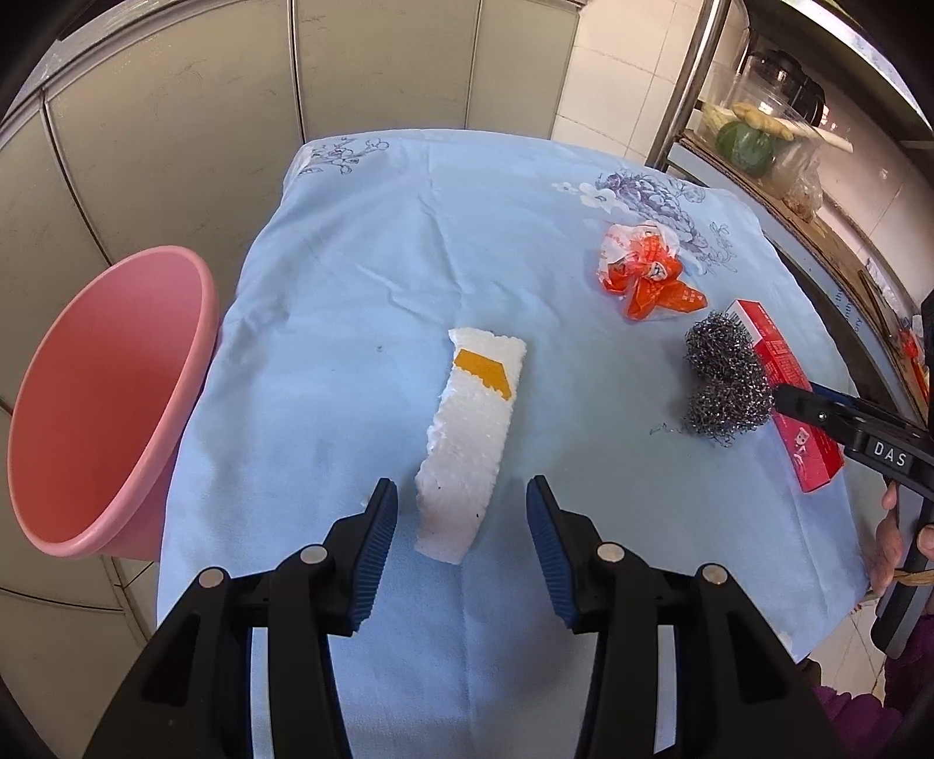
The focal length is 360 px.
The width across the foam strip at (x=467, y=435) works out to 3cm.
